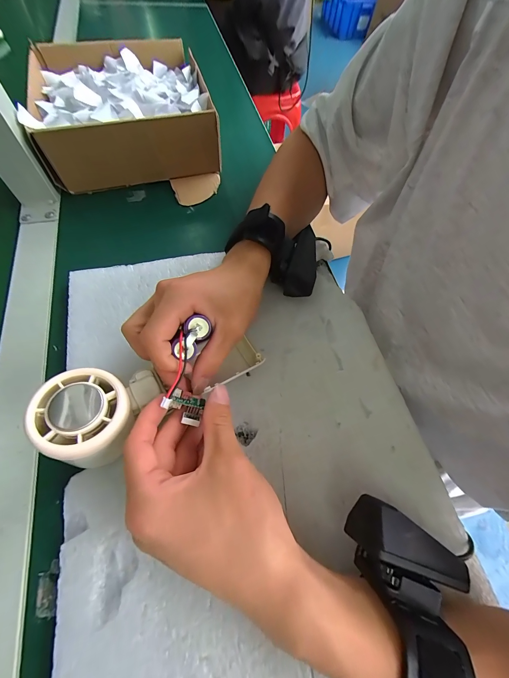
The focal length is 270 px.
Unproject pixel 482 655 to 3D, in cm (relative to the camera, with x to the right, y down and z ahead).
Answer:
(11.3, 15.7, 13.5)

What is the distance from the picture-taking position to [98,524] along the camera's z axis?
0.619 feet

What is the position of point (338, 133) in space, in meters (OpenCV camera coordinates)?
(0.082, -0.201, 0.267)

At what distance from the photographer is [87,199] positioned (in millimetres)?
339

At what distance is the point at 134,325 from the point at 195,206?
0.688 feet

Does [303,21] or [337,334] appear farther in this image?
[303,21]

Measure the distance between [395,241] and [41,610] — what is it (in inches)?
14.80

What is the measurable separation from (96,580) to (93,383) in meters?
0.126

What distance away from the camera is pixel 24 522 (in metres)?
0.196

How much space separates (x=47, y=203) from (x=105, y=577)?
0.383 m

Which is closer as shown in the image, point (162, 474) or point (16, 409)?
point (162, 474)

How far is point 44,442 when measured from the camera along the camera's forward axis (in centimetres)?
15.7

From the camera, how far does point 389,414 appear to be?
0.237 meters

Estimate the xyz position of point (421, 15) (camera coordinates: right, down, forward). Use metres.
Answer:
(0.112, -0.217, 0.183)

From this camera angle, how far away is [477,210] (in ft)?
0.570

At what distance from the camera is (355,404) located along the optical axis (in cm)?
23.9

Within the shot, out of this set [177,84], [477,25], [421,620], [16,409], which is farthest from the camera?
[177,84]

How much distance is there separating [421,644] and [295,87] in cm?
155.2

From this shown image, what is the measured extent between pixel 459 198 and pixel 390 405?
0.165 m

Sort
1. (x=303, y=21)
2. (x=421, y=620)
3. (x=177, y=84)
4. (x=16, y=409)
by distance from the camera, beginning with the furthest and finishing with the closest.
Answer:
1. (x=303, y=21)
2. (x=177, y=84)
3. (x=16, y=409)
4. (x=421, y=620)

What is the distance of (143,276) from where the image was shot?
28.1 cm

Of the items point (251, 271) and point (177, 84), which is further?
point (177, 84)

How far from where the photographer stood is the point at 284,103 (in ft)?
3.702
